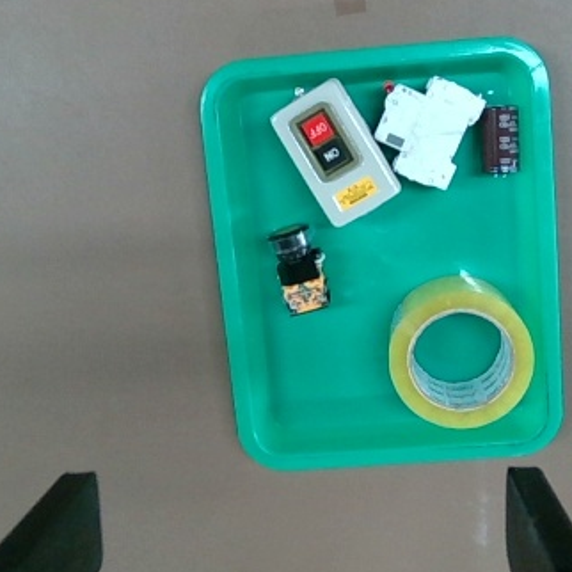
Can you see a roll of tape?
Yes, there is.
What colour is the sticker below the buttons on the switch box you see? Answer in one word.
Yellow
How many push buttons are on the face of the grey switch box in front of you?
Two buttons
